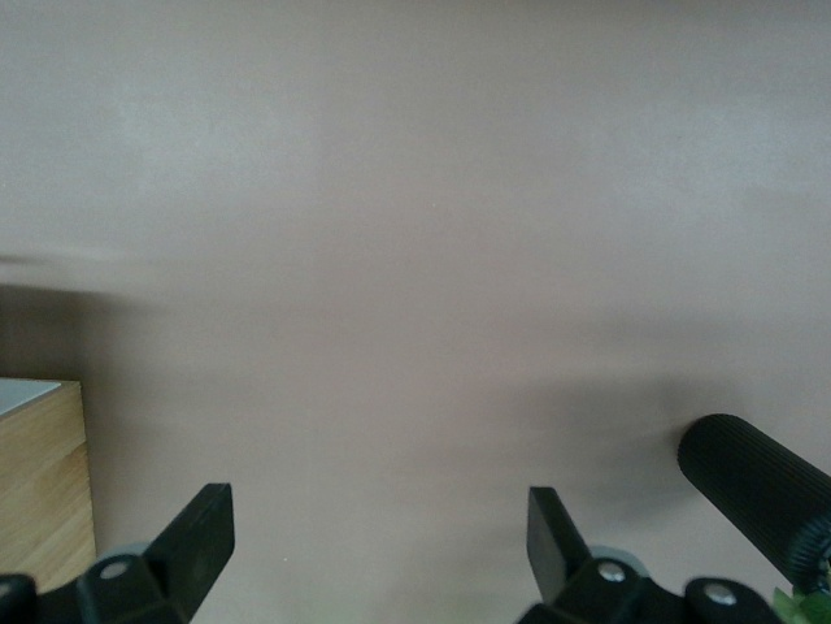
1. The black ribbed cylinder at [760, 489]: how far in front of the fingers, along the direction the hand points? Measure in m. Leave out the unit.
0.272
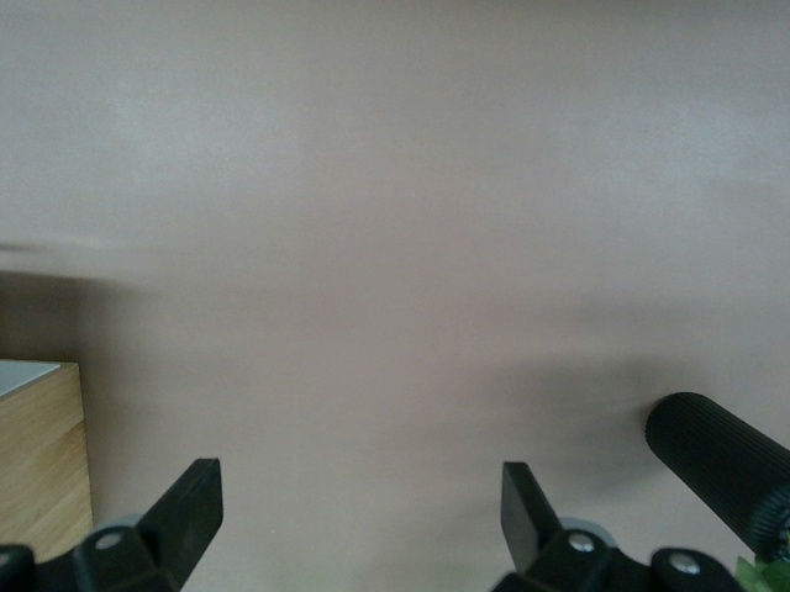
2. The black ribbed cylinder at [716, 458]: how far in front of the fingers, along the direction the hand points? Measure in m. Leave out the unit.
0.281
